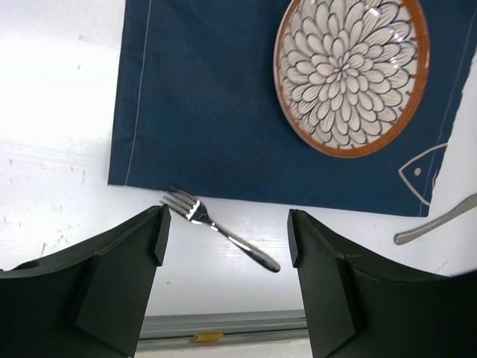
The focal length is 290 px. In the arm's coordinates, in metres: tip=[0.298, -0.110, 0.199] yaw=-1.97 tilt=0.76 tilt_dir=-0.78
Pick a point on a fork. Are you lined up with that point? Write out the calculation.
Fork: pixel (181, 201)
Where the gripper would land if it went straight down: (177, 166)
Offset right in the image ≈ 0.003 m
Offset up in the image ≈ -0.041 m
Image right, in the arm's axes = (cos(yaw), sin(yaw)) = (cos(-1.97), sin(-1.97)) = (-0.389, -0.921)
Image up, in the arm's axes = (-sin(yaw), cos(yaw)) = (0.921, -0.389)
Move = offset right × image right + offset up × image up = 0.003 × (-0.389, -0.921) + (-0.041) × (0.921, -0.389) = (-0.039, 0.013) m
Target = tip + move = (0.298, -0.110) + (-0.039, 0.013) = (0.259, -0.097) m
Length of the move = √((-0.039)² + 0.013²) = 0.041 m
Lined up (within 0.02 m)? 0.041 ≥ 0.02, so no
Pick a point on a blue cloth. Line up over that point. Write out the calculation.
Blue cloth: pixel (203, 127)
Where the gripper would land if it went straight down: (177, 166)
Offset right in the image ≈ 0.029 m
Offset up in the image ≈ 0.043 m
Image right, in the arm's axes = (cos(yaw), sin(yaw)) = (cos(-1.97), sin(-1.97)) = (-0.389, -0.921)
Image up, in the arm's axes = (-sin(yaw), cos(yaw)) = (0.921, -0.389)
Move = offset right × image right + offset up × image up = 0.029 × (-0.389, -0.921) + 0.043 × (0.921, -0.389) = (0.028, -0.043) m
Target = tip + move = (0.298, -0.110) + (0.028, -0.043) = (0.326, -0.153) m
Length of the move = √(0.028² + (-0.043)²) = 0.051 m
Lined up before moving (within 0.02 m)? 0.051 ≥ 0.02, so no
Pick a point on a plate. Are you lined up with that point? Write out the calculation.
Plate: pixel (352, 57)
Where the gripper would land if it went straight down: (177, 166)
Offset right in the image ≈ 0.209 m
Offset up in the image ≈ 0.126 m
Image right, in the arm's axes = (cos(yaw), sin(yaw)) = (cos(-1.97), sin(-1.97)) = (-0.389, -0.921)
Image up, in the arm's axes = (-sin(yaw), cos(yaw)) = (0.921, -0.389)
Move = offset right × image right + offset up × image up = 0.209 × (-0.389, -0.921) + 0.126 × (0.921, -0.389) = (0.035, -0.242) m
Target = tip + move = (0.298, -0.110) + (0.035, -0.242) = (0.333, -0.352) m
Length of the move = √(0.035² + (-0.242)²) = 0.245 m
Lined up (within 0.02 m)? 0.245 ≥ 0.02, so no
